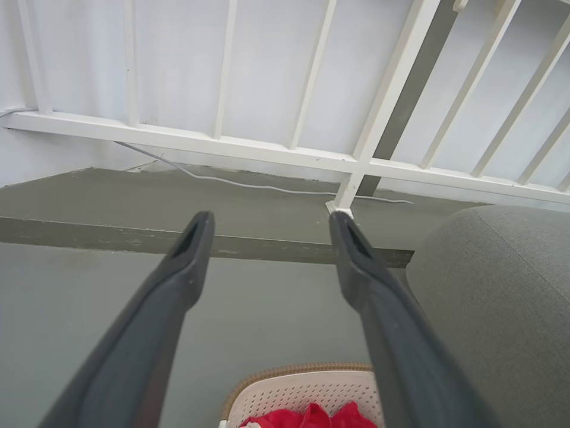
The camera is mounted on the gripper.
Check whether the distance from the camera to pixel (540, 178) is below 2.4 meters.
Yes.
How far off is pixel (540, 178) from pixel (398, 264)? Give it in m. No need to be exact.
0.62 meters.
Does pixel (398, 264) lie farther from the camera than pixel (277, 166)?
No.
In this photo, does pixel (72, 82) lie less than 1 meter from the point the shot was taken from?
Yes.
Is pixel (308, 276) nearer to the point the photo was taken from than pixel (500, 221)?
No.
Checking: how far is pixel (107, 122) from my camera right now? Give it in m. No need to be exact.
0.62 meters.
